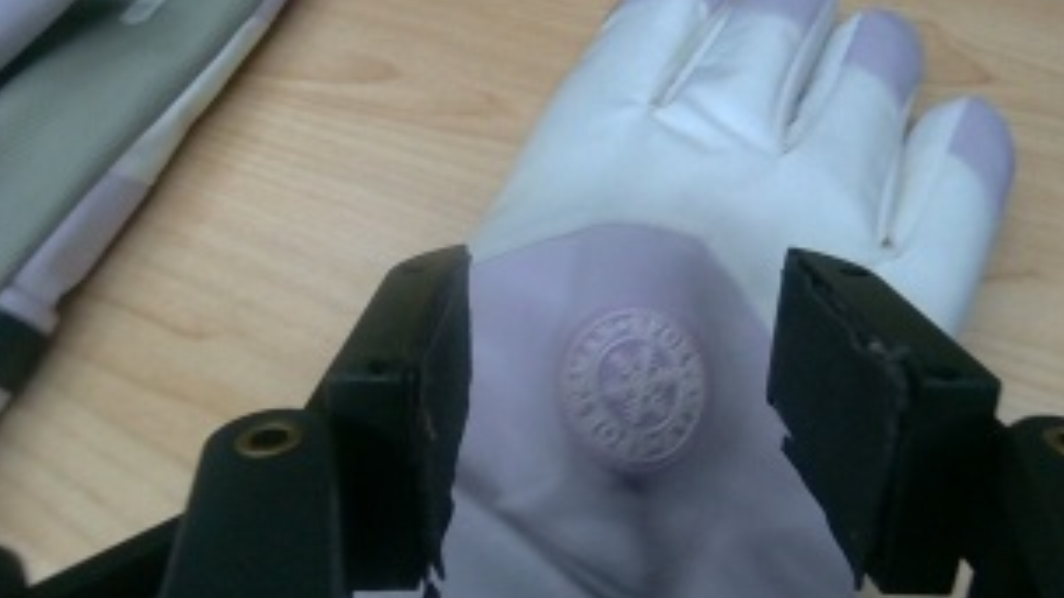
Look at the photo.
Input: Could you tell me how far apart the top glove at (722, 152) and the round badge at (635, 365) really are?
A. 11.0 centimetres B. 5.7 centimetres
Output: B. 5.7 centimetres
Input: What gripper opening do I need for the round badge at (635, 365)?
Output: 2.5 centimetres
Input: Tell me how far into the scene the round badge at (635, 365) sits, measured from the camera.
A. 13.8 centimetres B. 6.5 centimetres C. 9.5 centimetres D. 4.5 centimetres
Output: A. 13.8 centimetres
